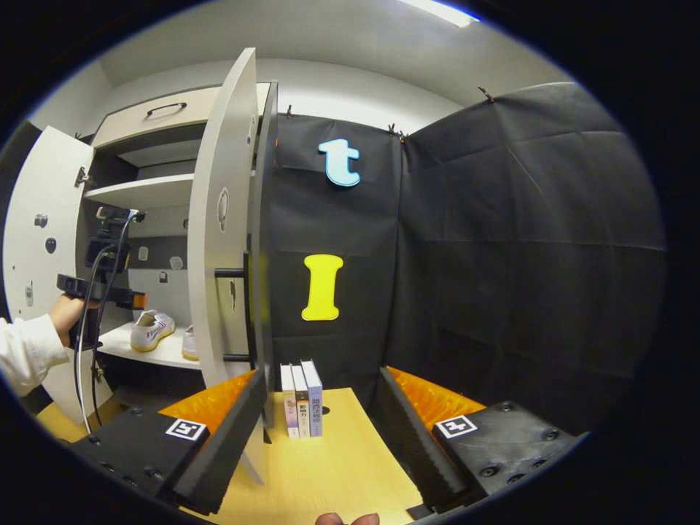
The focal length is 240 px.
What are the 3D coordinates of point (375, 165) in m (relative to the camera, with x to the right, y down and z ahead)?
(0.142, -0.547, 1.075)

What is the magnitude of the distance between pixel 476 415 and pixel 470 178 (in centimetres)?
93.0

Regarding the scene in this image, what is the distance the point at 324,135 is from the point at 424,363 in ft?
4.175

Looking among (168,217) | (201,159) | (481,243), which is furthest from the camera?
(481,243)

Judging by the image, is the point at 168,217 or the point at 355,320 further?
the point at 355,320

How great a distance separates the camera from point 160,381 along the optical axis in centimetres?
45.5

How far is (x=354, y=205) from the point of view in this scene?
102.8cm

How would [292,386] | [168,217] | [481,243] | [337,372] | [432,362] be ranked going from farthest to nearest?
[337,372] → [432,362] → [481,243] → [168,217] → [292,386]

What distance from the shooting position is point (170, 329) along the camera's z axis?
50.5cm

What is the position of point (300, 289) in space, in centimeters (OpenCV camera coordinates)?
(-20.7, 12.6, 94.7)

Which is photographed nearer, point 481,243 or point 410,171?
point 481,243

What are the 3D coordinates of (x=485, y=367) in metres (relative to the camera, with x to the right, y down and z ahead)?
(0.484, 0.399, 0.629)

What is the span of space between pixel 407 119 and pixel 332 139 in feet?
2.019

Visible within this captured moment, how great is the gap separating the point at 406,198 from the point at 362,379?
3.511ft

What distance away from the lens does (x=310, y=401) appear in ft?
1.653

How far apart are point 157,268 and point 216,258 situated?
641mm

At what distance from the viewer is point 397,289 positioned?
1096 mm

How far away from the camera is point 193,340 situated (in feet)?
1.308

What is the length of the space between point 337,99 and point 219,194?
1297mm

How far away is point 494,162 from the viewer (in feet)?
2.154

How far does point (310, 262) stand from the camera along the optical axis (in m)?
0.959

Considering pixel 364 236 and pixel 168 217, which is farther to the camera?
pixel 364 236

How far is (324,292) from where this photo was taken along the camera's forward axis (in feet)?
3.251
